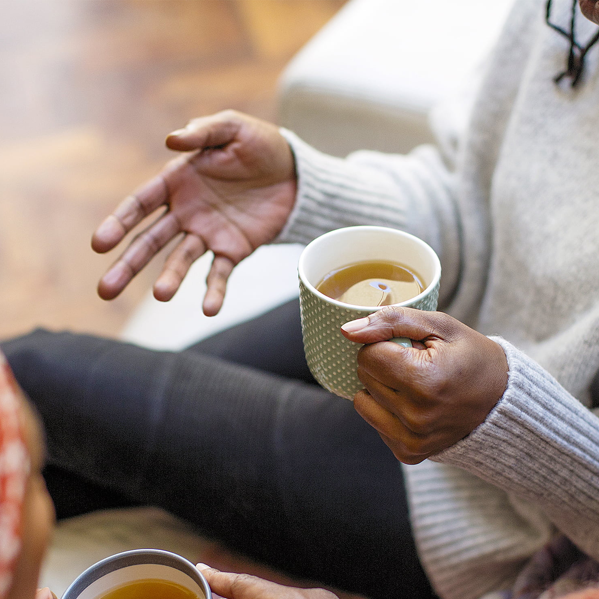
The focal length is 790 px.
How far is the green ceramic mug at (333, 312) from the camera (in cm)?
65.9
